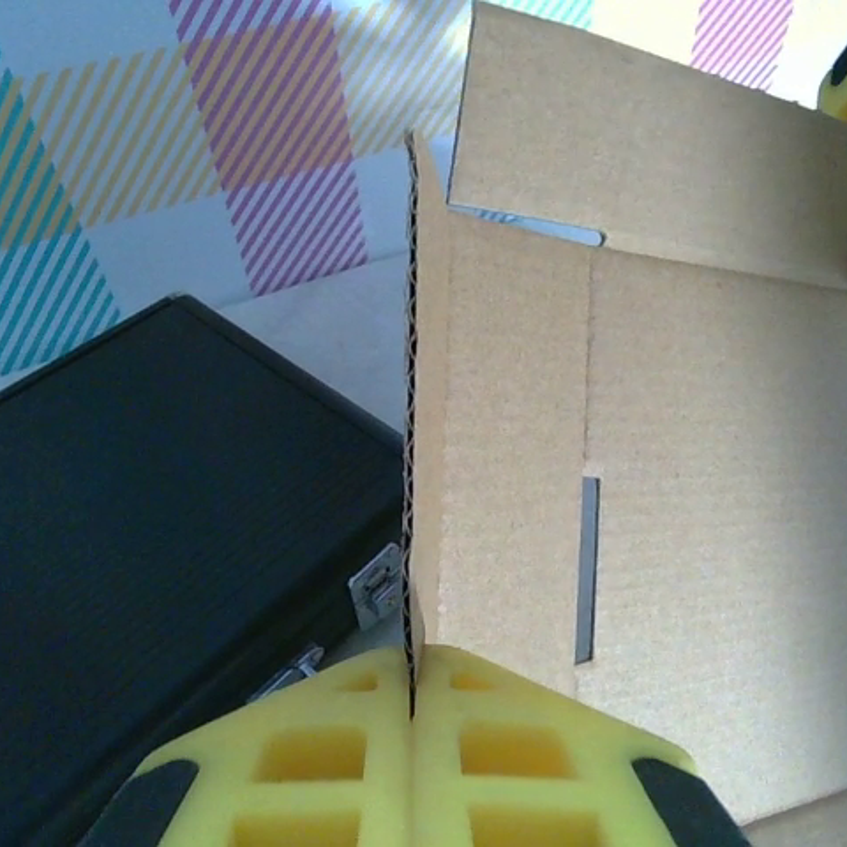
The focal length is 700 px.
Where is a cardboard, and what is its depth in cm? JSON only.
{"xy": [773, 422], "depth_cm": 17.1}
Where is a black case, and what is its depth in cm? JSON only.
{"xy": [103, 554], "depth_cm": 26.7}
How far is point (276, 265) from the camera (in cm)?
48.5
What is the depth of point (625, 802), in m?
0.057
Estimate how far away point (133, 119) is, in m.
0.390
